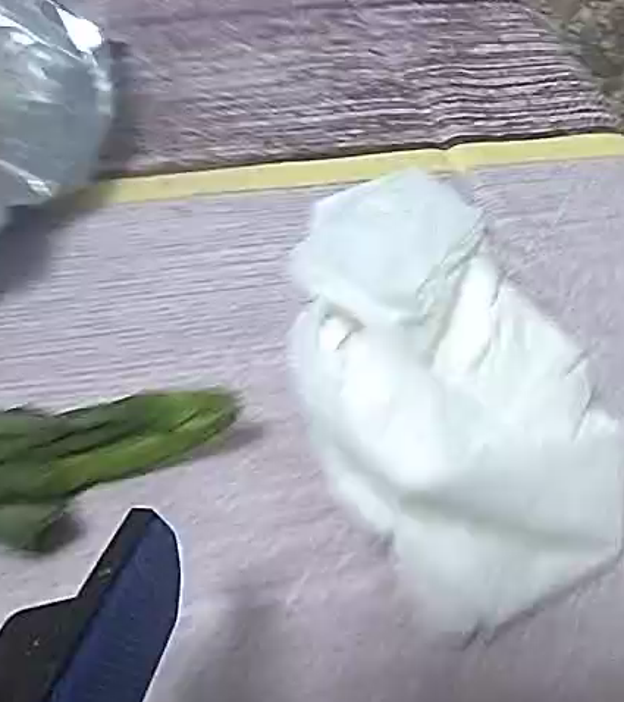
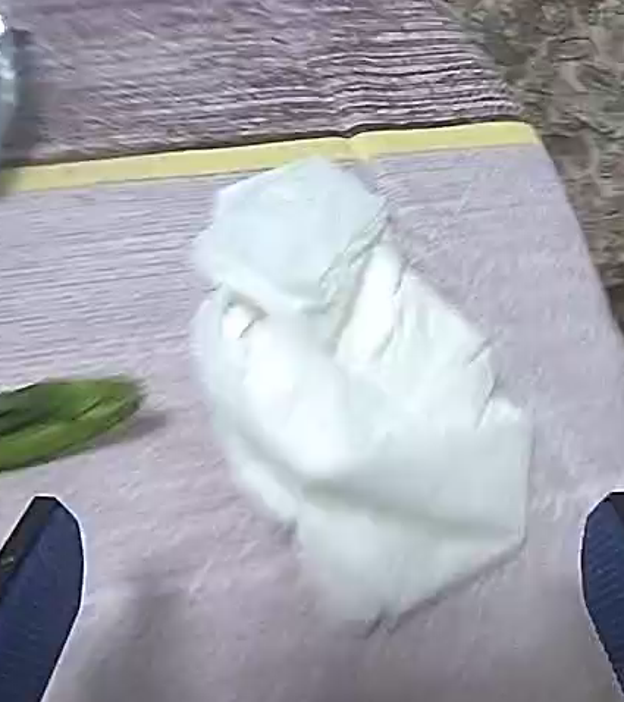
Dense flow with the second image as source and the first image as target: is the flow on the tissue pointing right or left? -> right
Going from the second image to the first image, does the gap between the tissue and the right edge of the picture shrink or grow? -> shrink
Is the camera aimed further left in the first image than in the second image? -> yes
